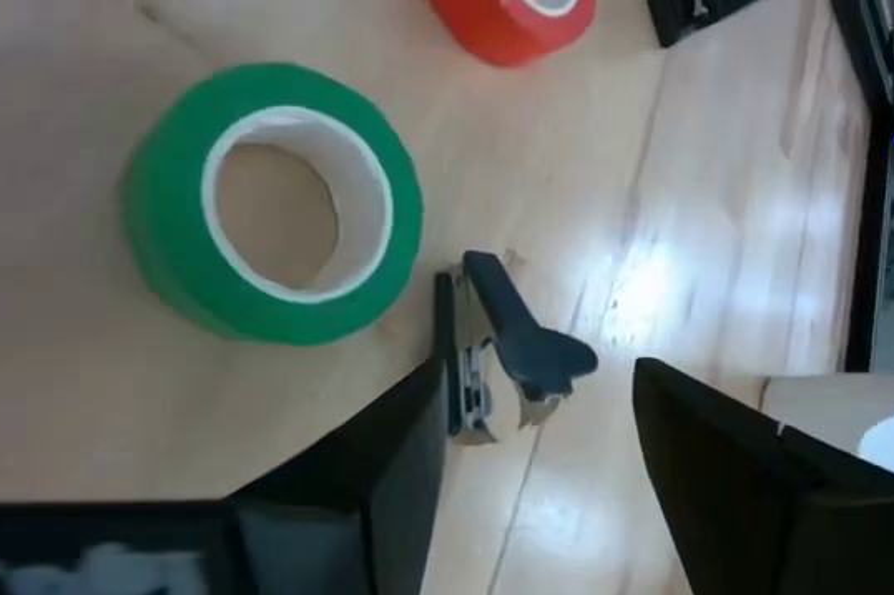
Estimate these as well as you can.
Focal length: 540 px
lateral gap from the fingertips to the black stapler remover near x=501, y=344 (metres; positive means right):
-0.01
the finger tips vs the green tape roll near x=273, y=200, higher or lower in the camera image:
lower
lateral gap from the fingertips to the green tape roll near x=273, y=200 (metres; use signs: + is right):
-0.07
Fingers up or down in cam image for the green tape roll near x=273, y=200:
up
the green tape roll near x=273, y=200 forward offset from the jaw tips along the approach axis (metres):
0.04
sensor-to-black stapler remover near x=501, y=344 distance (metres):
0.14
